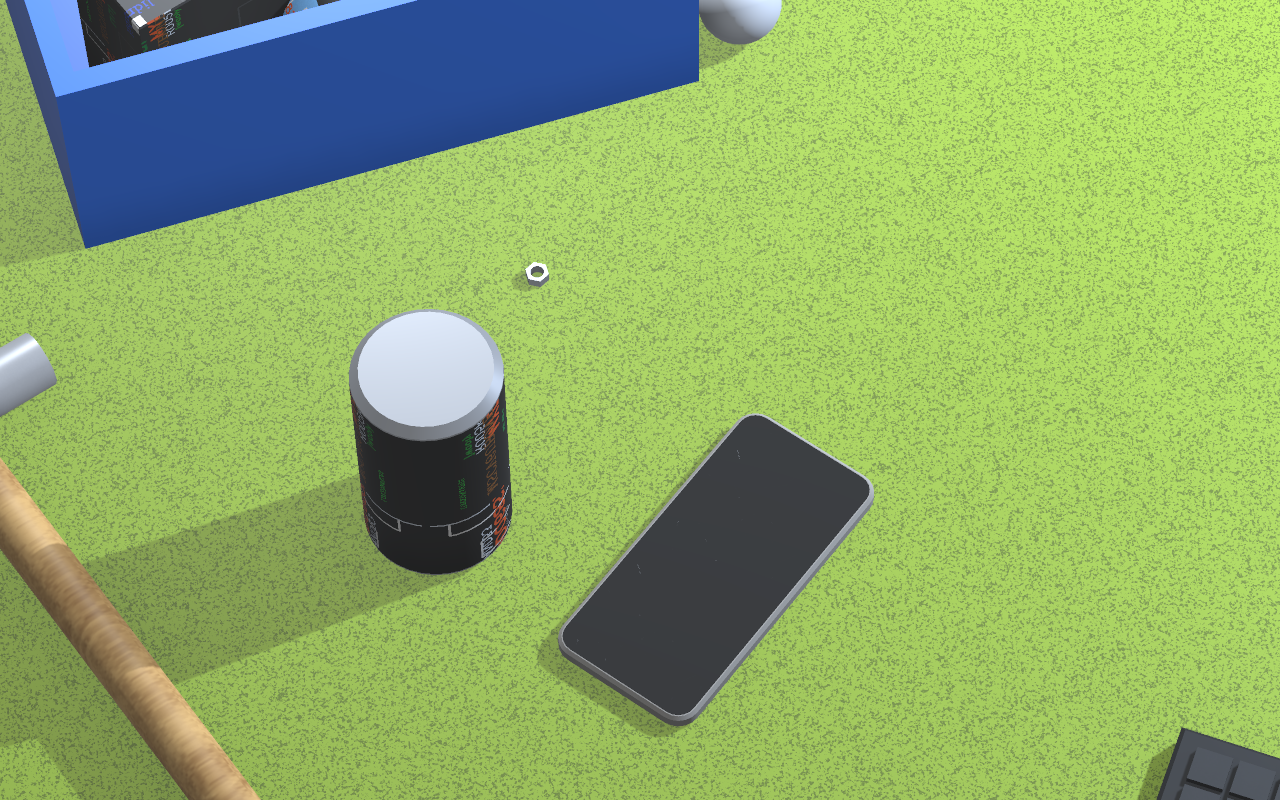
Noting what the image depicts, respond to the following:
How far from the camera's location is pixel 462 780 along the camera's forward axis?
2002 millimetres

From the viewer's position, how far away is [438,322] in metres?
1.982

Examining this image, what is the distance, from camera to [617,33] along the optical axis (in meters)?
2.146

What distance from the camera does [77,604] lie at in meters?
2.021

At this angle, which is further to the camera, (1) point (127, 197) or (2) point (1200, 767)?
(1) point (127, 197)

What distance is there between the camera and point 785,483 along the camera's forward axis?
2.070 m

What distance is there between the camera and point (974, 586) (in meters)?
2.051

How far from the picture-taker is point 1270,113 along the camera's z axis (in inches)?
86.06

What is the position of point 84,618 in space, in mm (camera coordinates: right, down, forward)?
(-241, 95, 2017)

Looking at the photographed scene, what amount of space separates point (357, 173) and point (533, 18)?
0.398 feet

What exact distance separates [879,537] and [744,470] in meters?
0.067

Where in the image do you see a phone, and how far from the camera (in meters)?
(716,569), 2.047 meters

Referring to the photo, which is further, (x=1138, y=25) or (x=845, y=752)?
(x=1138, y=25)

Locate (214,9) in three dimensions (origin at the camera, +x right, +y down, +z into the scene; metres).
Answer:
(-0.195, -0.179, 2.121)

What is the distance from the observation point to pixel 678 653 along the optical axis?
2.025m

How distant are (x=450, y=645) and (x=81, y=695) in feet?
0.533

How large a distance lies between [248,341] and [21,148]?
0.511 feet

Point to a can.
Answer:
[432,440]
